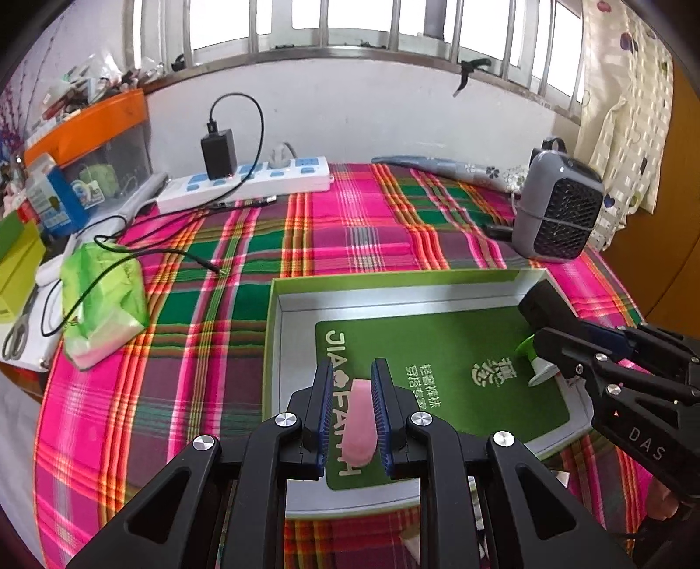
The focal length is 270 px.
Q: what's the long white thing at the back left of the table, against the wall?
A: a power strip
Q: distance between the black charger at (x=245, y=179) and the point at (x=515, y=401)?
A: Around 373mm, point to point.
Q: Say how much deeper the point at (x=381, y=230) sits than the point at (x=515, y=401).
A: The point at (x=381, y=230) is farther by 115mm.
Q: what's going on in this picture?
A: a black gripper is reaching toward a pink object in a shallow green and white box on a colorful plaid tablecloth, with another black robotic arm or gripper at the right.
Q: Nearer to camera: the point at (x=172, y=455), or the black charger at (x=245, y=179)?
A: Closer: the point at (x=172, y=455)
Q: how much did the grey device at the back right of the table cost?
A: can't tell from the photo
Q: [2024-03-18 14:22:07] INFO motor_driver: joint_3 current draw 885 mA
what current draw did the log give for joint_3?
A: 885 mA
Q: how far away is the point at (x=521, y=223) from the camera in this shot
A: I'd say 242mm.
